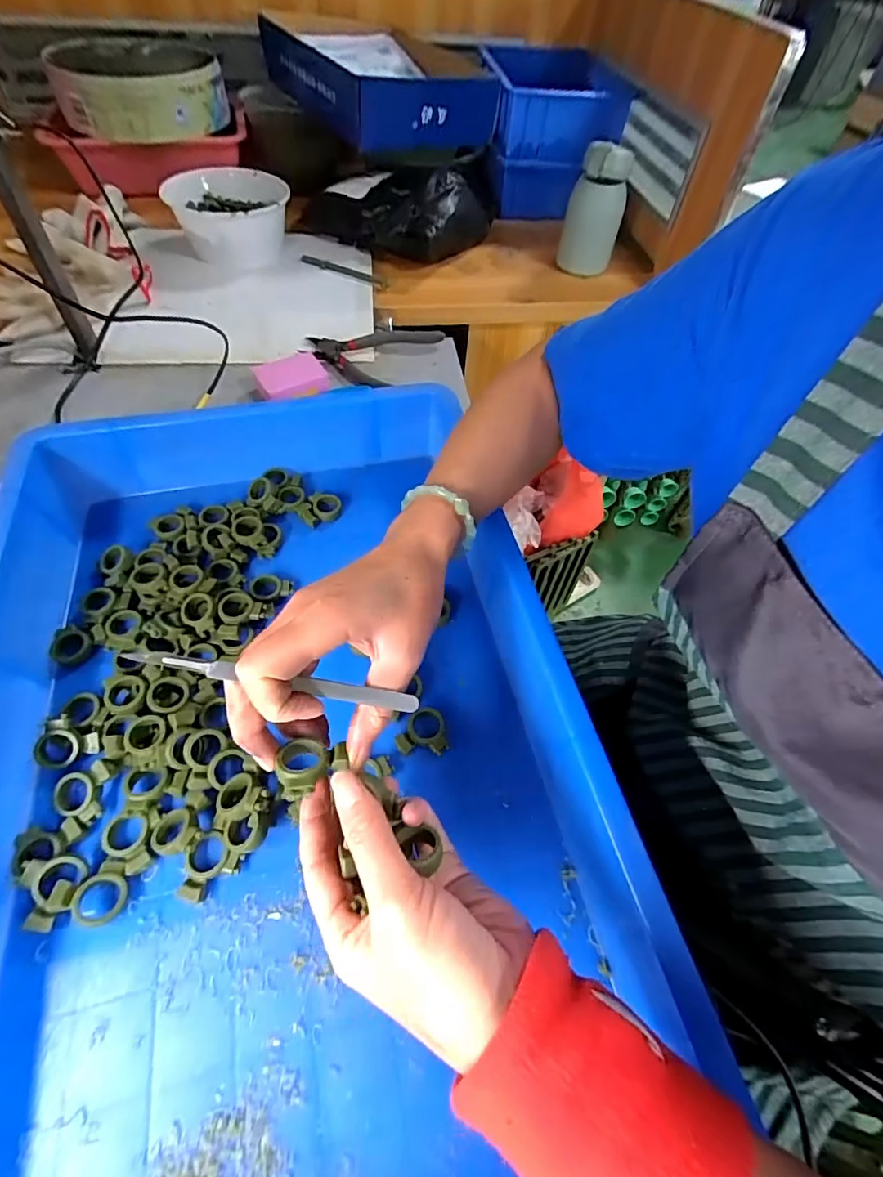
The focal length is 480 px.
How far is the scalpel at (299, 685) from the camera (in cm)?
24.3
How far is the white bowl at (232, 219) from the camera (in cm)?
71.5
